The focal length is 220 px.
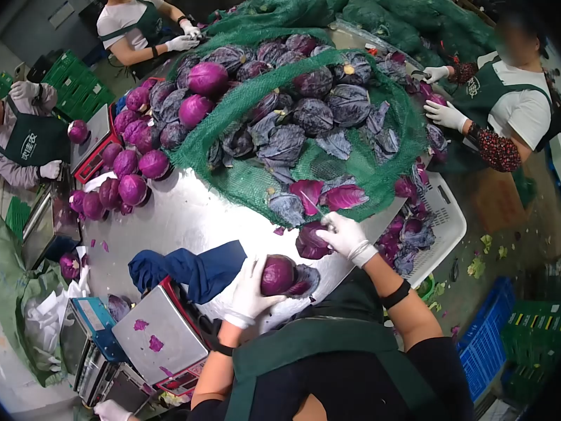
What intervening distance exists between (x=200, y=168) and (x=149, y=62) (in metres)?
0.868

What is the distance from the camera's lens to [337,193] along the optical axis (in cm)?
56.5

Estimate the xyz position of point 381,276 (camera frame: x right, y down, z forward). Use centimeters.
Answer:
(19.3, 12.6, 36.6)

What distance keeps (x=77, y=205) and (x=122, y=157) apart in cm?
34.1

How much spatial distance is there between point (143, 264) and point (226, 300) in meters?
0.292

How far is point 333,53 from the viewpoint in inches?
18.74

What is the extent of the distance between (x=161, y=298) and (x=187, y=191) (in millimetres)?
333

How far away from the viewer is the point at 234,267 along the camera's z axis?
0.559 meters

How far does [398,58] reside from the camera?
0.628 meters

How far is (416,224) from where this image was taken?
0.909 meters

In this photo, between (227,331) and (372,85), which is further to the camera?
(372,85)

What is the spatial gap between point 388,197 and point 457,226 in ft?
1.995

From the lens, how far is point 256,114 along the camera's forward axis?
508 mm

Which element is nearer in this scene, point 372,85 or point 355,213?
point 355,213

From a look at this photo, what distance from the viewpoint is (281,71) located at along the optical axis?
0.455 m

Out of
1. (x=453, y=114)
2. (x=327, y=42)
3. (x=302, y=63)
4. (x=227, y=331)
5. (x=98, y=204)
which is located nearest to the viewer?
(x=227, y=331)

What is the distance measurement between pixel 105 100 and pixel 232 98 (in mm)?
2721

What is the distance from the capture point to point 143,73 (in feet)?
2.659

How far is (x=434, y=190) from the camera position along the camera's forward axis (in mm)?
852

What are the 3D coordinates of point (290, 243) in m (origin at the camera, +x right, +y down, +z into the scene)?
(0.027, 0.086, 0.567)

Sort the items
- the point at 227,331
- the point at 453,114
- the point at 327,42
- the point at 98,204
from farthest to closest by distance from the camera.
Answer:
1. the point at 327,42
2. the point at 98,204
3. the point at 453,114
4. the point at 227,331

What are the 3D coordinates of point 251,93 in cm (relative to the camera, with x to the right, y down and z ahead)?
(-6.6, -28.1, 46.1)

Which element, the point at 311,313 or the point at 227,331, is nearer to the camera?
the point at 227,331
